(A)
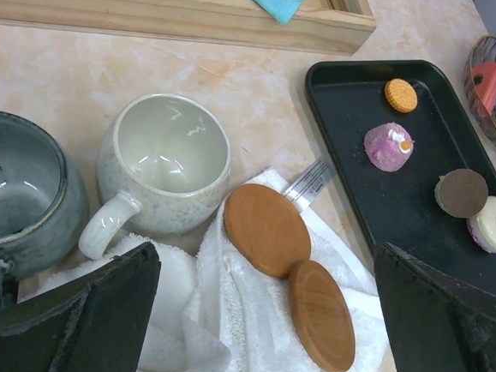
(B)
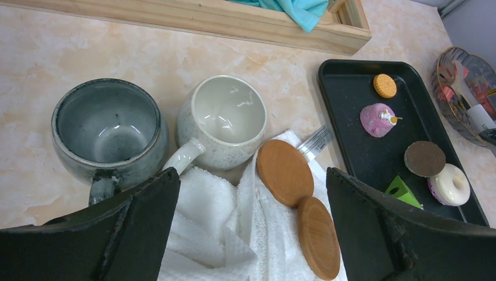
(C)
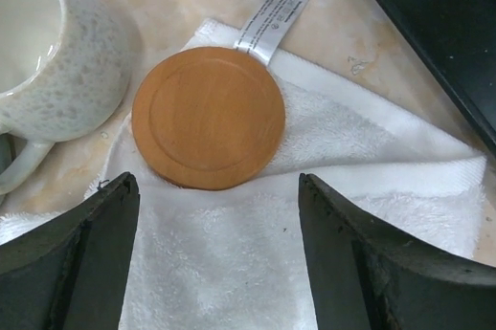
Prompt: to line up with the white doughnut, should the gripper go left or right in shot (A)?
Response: right

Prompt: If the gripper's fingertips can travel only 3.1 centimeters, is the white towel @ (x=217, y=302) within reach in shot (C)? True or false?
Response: false

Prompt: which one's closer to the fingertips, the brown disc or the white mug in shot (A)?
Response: the brown disc

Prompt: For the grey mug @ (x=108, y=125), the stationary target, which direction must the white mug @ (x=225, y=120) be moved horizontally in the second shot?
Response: left

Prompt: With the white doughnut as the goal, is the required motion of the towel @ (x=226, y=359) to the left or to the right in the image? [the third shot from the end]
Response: right

